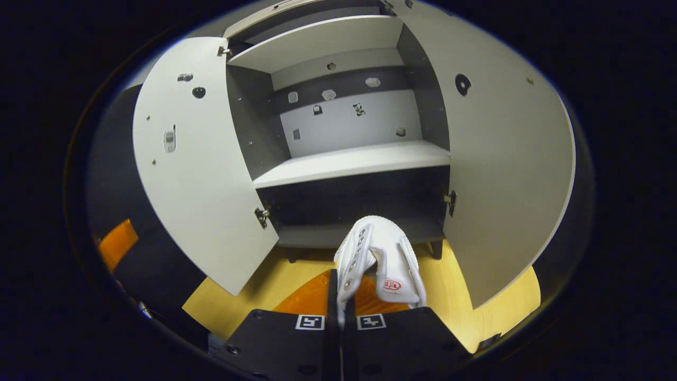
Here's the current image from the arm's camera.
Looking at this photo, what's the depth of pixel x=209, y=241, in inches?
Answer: Around 9.5 in.
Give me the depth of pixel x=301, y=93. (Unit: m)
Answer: The camera is 0.510 m from pixel x=301, y=93.
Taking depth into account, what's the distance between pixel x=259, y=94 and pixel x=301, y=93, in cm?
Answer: Close to 16.0 cm.
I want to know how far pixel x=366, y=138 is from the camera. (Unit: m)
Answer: The depth is 0.556 m.
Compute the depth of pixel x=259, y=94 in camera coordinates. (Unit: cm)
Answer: Close to 42.5 cm.
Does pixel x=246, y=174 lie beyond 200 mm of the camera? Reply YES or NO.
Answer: YES
